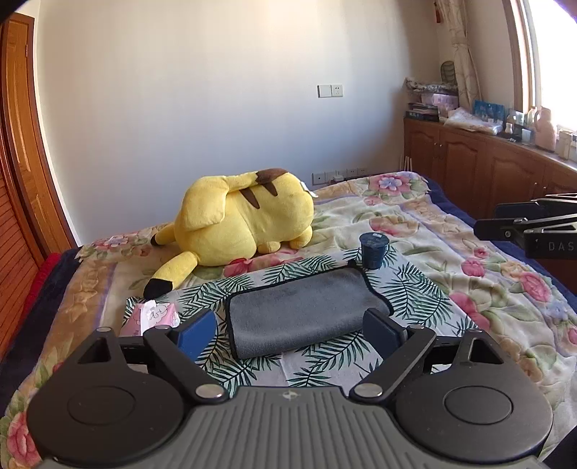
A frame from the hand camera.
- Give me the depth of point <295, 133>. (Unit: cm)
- 160.2 centimeters
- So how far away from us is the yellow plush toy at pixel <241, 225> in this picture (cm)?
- 68.2 centimeters
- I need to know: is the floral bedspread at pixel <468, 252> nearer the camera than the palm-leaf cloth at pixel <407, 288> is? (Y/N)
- N
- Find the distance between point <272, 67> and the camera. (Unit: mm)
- 1347 millimeters
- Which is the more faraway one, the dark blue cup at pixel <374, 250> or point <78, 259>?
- Point <78, 259>
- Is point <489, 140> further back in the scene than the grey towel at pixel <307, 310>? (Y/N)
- Y
